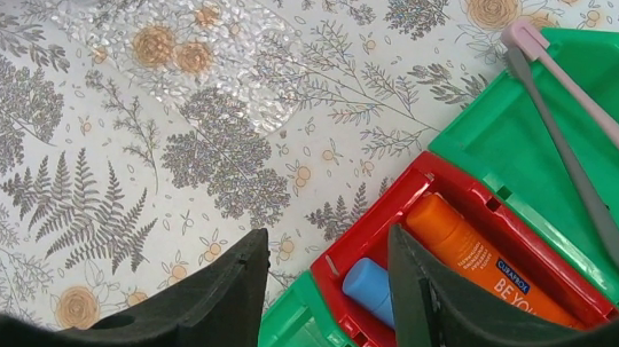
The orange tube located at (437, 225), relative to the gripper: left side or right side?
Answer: Right, as far as I can tell.
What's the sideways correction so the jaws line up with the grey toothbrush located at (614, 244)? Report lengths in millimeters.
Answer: Roughly 194mm right for the grey toothbrush located at (614, 244).
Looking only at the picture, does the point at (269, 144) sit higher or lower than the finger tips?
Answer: In the picture, the point at (269, 144) appears higher than the finger tips.
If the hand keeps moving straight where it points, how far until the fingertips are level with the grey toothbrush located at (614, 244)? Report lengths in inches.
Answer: About 3.3in, forward only.
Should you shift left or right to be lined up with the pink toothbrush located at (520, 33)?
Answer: It's right for the pink toothbrush located at (520, 33).
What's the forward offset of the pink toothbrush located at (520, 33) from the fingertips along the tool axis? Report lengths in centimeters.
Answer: About 18.0cm, forward only.
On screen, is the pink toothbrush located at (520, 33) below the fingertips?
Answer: No.
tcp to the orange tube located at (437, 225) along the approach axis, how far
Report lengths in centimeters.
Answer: About 8.2cm, forward only.
